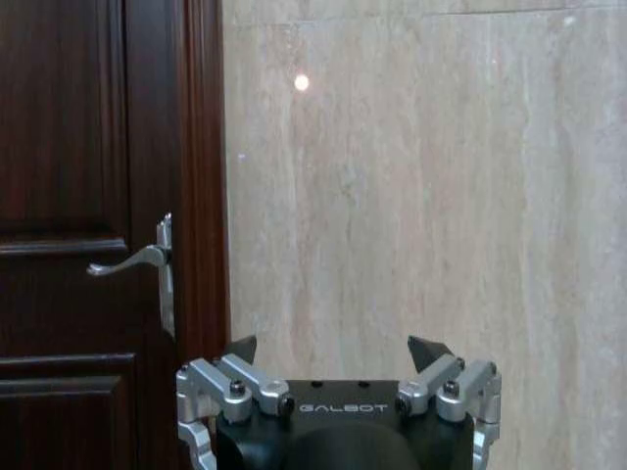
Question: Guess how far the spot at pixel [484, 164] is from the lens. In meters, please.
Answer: 0.394 meters.

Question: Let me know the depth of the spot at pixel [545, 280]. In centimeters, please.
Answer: 39.6 centimeters.

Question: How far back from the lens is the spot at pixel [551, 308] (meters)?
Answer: 0.396 meters.

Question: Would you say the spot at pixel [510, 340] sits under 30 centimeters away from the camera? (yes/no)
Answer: No.

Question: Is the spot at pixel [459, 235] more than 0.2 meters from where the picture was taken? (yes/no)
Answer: Yes.

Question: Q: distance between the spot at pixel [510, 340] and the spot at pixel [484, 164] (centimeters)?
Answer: 16.9 centimeters.

